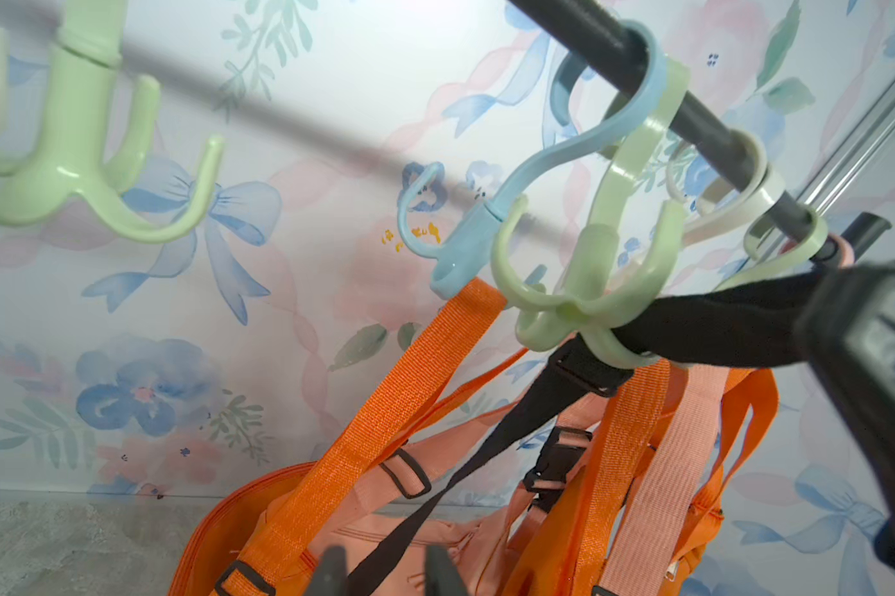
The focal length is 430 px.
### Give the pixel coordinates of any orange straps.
x=380, y=405

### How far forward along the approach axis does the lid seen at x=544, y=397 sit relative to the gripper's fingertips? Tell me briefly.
I don't see the lid anywhere in the frame.

